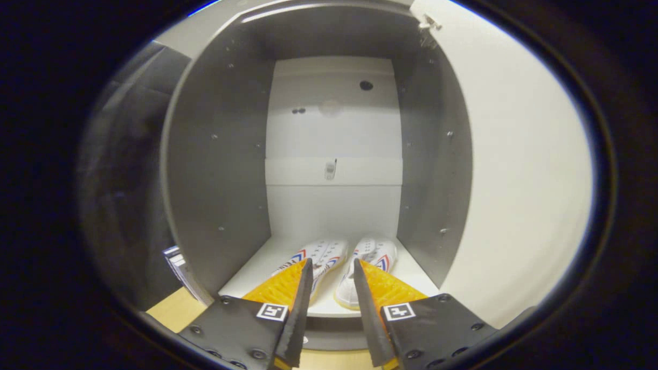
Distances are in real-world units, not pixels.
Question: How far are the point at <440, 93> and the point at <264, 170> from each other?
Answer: Roughly 40.9 centimeters in a straight line.

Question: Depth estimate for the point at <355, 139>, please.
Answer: It's 40.7 centimeters away.

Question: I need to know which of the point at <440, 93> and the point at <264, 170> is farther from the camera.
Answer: The point at <264, 170> is further.

